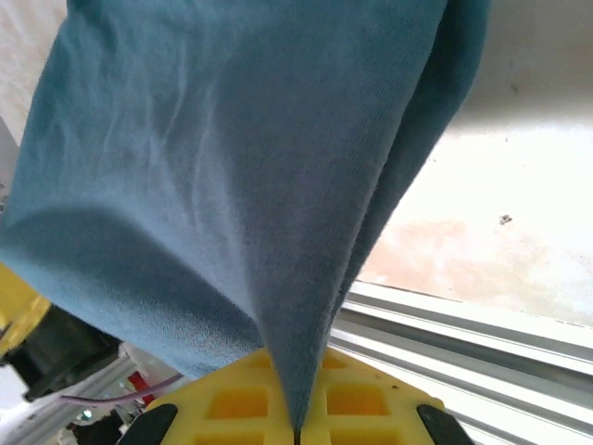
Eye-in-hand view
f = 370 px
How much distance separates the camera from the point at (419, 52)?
It's roughly 10.8 centimetres from the lens.
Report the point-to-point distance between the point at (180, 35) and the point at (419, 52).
Close to 13.4 centimetres.
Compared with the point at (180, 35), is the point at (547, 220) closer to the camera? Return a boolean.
True
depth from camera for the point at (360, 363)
The camera is 7.8 centimetres from the point at (360, 363).
